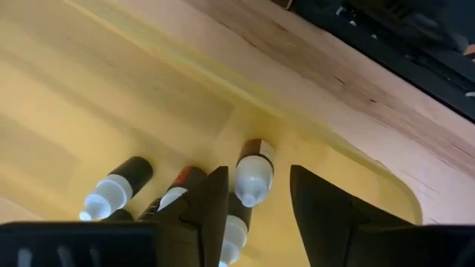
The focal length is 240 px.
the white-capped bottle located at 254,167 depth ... 11 centimetres
